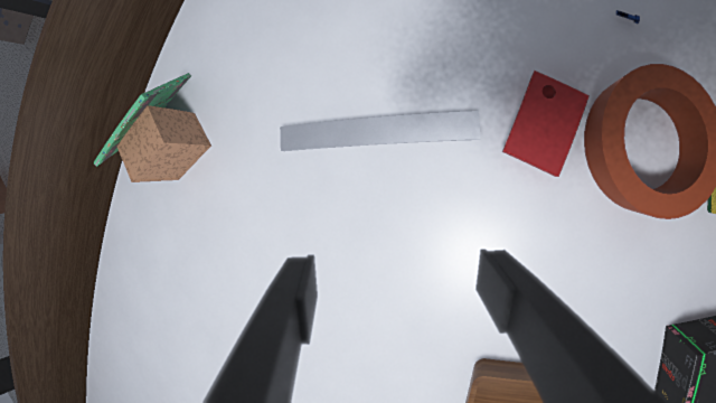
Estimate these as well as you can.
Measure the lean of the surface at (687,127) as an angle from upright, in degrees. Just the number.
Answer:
0
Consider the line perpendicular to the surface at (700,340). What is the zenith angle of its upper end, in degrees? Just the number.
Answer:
90
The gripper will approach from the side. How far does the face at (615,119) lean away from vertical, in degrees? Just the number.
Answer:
90
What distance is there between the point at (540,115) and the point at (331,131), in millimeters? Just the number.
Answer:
174
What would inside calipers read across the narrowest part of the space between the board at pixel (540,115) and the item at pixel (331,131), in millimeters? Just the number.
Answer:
20
